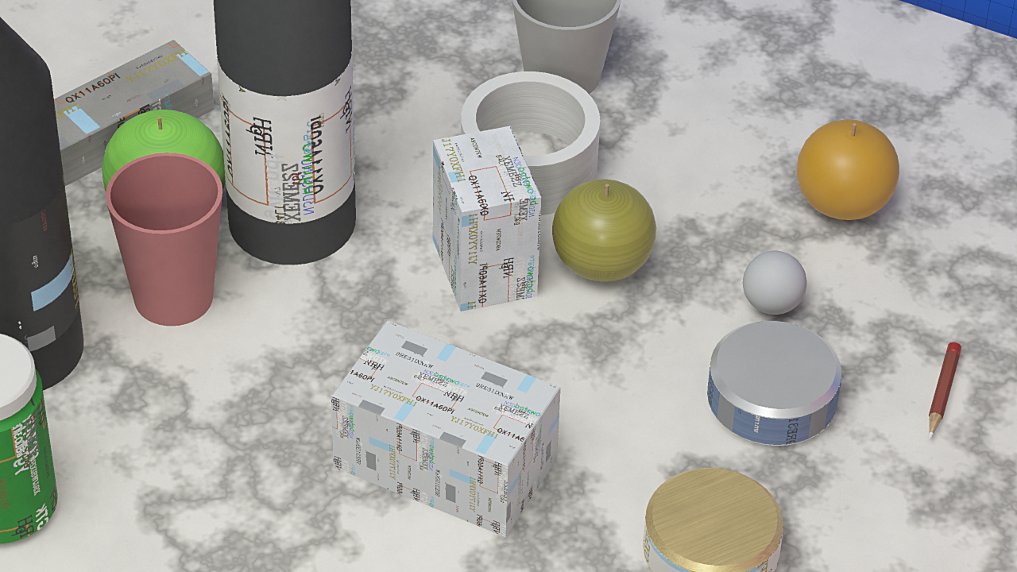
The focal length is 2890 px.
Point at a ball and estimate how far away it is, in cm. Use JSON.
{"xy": [775, 282], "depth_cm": 191.4}
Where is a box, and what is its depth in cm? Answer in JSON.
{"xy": [485, 218], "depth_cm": 188.2}
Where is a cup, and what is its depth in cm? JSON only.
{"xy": [168, 233], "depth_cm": 184.8}
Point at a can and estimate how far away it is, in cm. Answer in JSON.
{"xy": [712, 524], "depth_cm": 177.2}
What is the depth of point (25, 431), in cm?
173.0
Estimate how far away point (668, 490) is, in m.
1.79
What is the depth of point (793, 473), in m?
1.85
